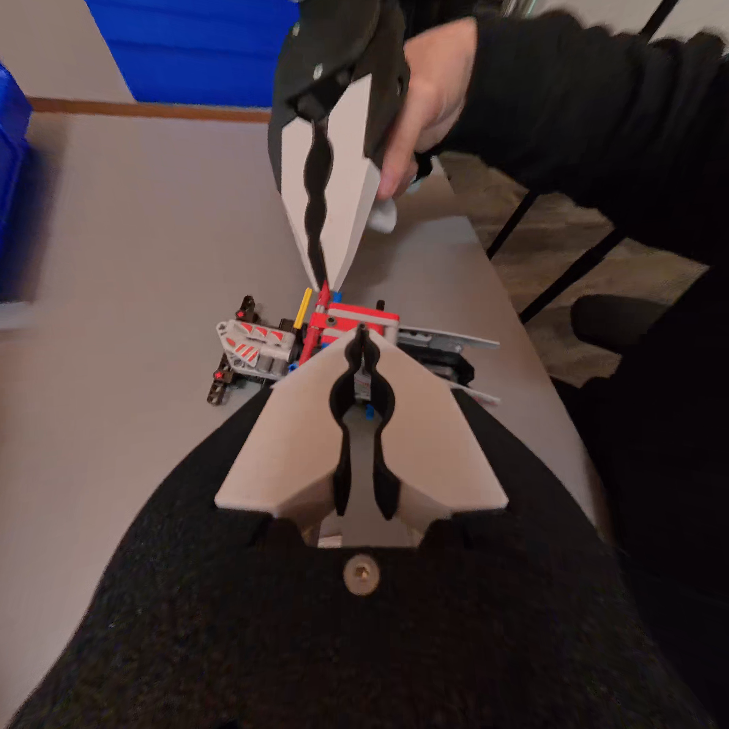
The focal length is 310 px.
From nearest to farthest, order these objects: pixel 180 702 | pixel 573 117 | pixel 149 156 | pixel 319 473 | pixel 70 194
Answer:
pixel 180 702 → pixel 319 473 → pixel 573 117 → pixel 70 194 → pixel 149 156

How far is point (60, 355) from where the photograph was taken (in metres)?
0.214

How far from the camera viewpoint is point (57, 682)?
1.65 inches

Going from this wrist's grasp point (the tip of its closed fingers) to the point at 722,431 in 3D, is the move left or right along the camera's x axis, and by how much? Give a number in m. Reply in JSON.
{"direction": "right", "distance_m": 0.200}

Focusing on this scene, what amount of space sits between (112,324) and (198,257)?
8.6 centimetres

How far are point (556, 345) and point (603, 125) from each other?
1194 mm

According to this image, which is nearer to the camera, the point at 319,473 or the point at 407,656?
the point at 407,656

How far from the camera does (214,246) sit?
27.5 centimetres

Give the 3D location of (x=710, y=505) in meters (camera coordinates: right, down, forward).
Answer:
(0.184, 0.075, 0.163)

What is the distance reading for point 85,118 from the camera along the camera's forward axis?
1.019ft

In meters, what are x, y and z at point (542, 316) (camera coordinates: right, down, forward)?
(0.766, -0.206, 1.314)

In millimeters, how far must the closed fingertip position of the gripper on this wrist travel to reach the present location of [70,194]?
315

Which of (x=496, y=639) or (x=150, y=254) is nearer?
(x=496, y=639)

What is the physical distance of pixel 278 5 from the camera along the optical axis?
29.1 centimetres

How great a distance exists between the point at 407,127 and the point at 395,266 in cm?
14.1

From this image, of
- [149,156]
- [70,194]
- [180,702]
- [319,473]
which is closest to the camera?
[180,702]

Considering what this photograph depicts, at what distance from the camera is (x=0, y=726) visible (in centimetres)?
14.3

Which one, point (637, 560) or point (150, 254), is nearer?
point (637, 560)

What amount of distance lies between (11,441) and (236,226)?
0.227 m

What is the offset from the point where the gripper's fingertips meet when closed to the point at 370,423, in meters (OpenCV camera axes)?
(0.005, 0.060, 0.082)

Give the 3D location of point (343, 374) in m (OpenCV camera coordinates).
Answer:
(-0.007, 0.003, 0.104)

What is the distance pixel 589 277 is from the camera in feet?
4.917

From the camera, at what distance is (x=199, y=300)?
251mm

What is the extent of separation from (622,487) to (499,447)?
0.225m

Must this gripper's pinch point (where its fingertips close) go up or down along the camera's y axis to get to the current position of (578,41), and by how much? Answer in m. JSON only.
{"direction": "up", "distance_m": 0.209}

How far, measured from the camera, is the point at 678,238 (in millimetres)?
271

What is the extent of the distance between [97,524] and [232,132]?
1.279 ft
